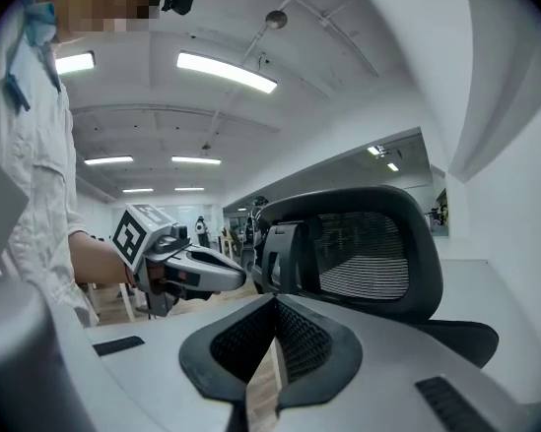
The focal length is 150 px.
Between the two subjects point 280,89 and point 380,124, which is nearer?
point 380,124

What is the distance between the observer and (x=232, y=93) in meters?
2.235

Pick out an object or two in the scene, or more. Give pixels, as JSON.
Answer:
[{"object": "backrest", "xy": [373, 247]}]

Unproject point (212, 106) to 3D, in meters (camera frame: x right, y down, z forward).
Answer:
(-1.164, -2.165, 2.466)

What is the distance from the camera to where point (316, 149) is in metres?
2.630

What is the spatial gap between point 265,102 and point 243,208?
397.3 cm

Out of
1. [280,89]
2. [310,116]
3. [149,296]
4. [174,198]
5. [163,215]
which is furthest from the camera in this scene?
[174,198]

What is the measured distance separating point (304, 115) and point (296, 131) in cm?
37.6

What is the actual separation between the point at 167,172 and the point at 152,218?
6.401 meters

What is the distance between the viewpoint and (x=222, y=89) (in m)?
2.099

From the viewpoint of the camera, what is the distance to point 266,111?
276.1 centimetres

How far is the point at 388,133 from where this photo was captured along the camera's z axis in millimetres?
1605

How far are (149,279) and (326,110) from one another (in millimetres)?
3228

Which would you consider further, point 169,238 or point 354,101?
point 354,101

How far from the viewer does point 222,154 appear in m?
4.438

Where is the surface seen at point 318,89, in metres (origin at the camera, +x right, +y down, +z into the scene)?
(0.813, -2.206, 2.035)

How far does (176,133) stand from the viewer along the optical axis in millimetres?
3127

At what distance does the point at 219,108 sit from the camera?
251.4 cm
